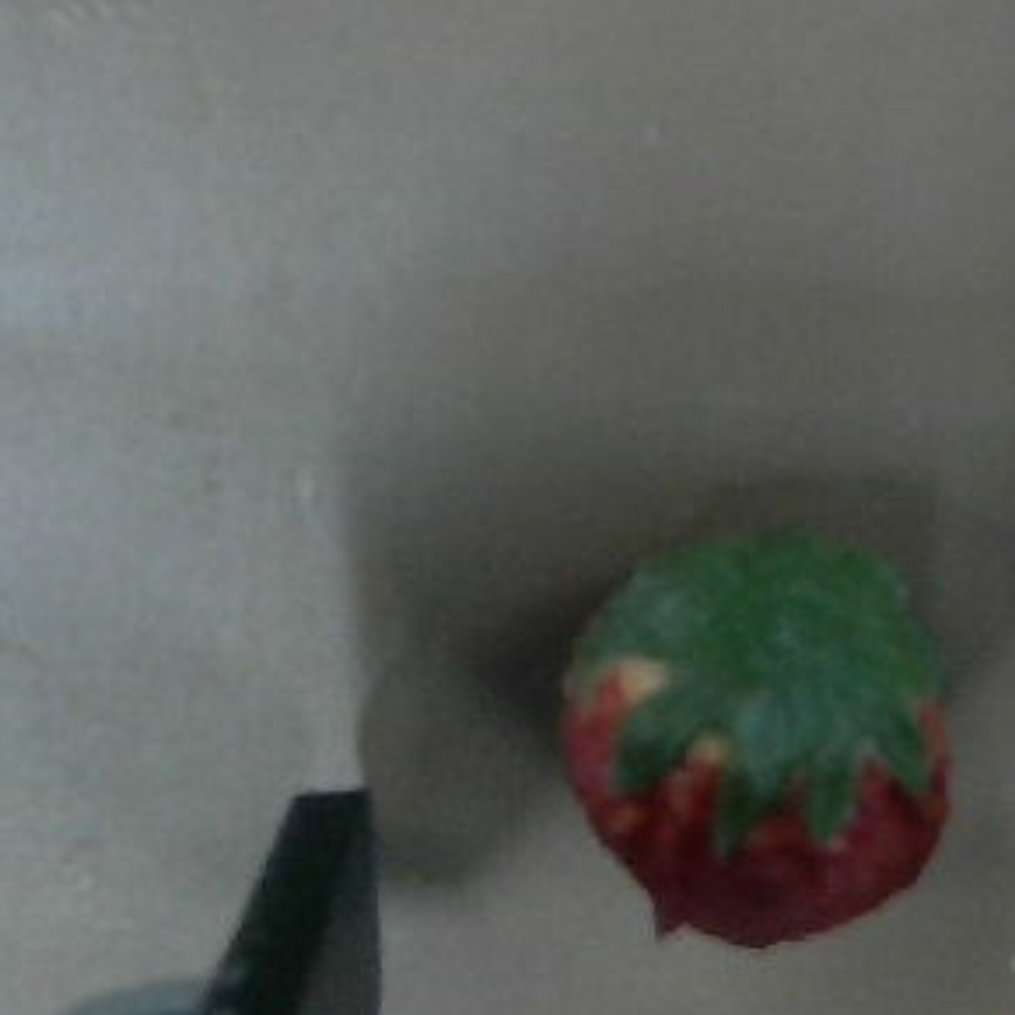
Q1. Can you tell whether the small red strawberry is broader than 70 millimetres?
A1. No

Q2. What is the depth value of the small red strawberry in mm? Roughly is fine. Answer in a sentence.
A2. It's 121 millimetres away.

